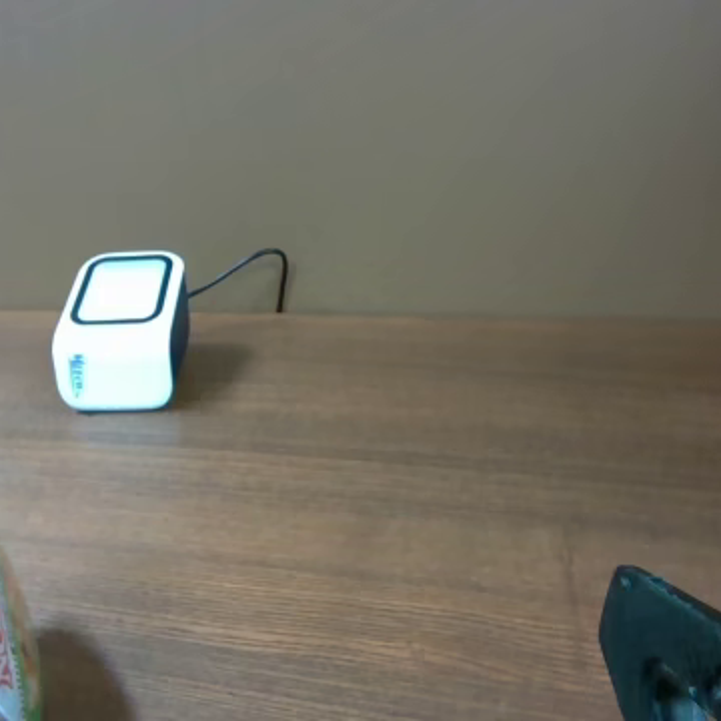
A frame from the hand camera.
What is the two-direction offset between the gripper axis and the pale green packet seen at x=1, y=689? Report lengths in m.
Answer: left: 0.103 m, then down: 0.130 m
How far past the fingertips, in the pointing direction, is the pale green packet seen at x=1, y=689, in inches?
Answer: around 3.4 in
